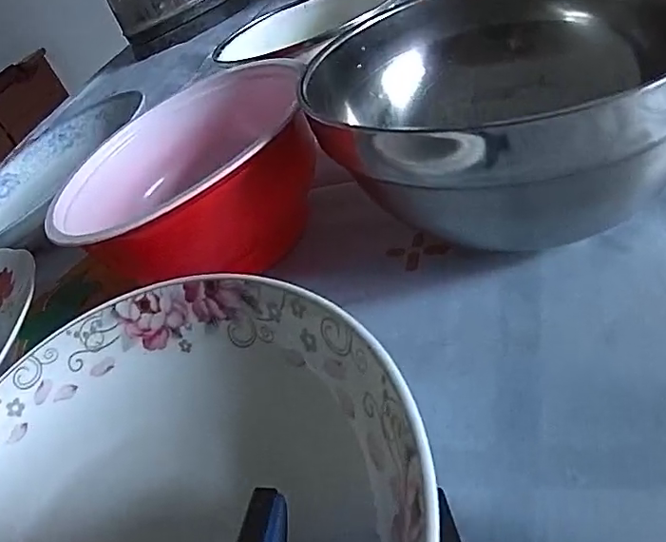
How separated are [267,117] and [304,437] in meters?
0.139

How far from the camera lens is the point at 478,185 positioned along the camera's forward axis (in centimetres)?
13.4

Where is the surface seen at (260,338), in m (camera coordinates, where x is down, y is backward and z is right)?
(0.018, -0.157, -0.020)

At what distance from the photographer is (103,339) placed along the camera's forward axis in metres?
0.177

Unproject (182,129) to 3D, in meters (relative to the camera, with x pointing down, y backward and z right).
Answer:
(-0.065, -0.254, -0.067)

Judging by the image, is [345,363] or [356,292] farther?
[356,292]

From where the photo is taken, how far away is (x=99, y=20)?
211.8cm

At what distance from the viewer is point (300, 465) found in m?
0.136

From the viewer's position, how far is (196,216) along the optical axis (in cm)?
17.4

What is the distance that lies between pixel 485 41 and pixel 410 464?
16.4cm

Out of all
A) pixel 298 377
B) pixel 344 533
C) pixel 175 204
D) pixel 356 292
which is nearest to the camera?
pixel 344 533

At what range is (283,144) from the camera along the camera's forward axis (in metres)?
0.183

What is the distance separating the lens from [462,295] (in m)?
0.172

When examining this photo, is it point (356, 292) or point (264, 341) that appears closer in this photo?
point (264, 341)

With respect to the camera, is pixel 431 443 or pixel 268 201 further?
pixel 268 201

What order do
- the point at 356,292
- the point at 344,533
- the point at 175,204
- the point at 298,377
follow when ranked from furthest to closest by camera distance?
1. the point at 356,292
2. the point at 175,204
3. the point at 298,377
4. the point at 344,533

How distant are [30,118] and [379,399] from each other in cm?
255.6

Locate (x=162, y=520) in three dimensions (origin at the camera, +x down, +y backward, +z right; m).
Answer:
(0.068, -0.146, -0.048)

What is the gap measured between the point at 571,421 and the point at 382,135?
8.1 centimetres

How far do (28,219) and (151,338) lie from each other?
0.171 metres

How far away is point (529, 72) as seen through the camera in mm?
190

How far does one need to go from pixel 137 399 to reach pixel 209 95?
0.466 feet

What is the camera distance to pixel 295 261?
0.213 m
